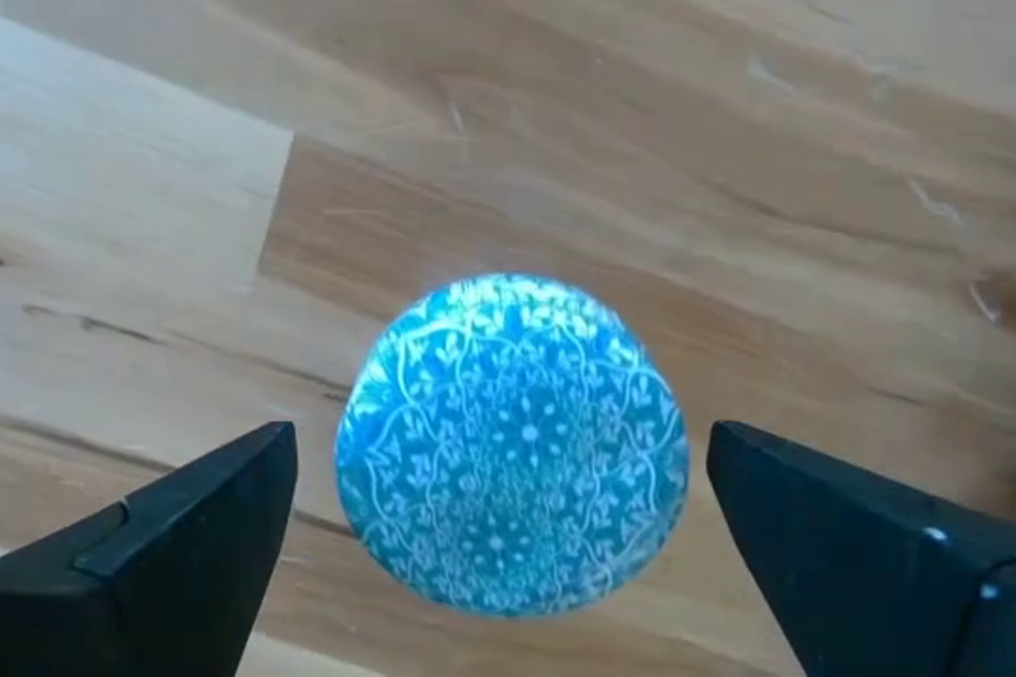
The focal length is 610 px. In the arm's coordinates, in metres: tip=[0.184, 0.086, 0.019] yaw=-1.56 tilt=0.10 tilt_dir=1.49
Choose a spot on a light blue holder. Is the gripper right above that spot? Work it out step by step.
Light blue holder: at (514, 448)
Going straight down, the gripper lands at: (514, 444)
Error right in the picture ≈ 0.000 m
Error up in the picture ≈ 0.003 m
Picture right, in the arm's axes = (cos(yaw), sin(yaw)) = (cos(-1.56), sin(-1.56)) = (0.011, -1.000)
Picture up, in the arm's axes = (-sin(yaw), cos(yaw)) = (1.000, 0.011)
Move = error right × picture right + error up × picture up = 0.000 × (0.011, -1.000) + 0.003 × (1.000, 0.011) = (0.003, 0.000) m
Target = tip + move = (0.184, 0.086) + (0.003, 0.000) = (0.187, 0.086) m
Length of the move = √(0.003² + 0.000²) = 0.003 m
Lined up (within 0.02 m)? 0.003 < 0.02, so yes
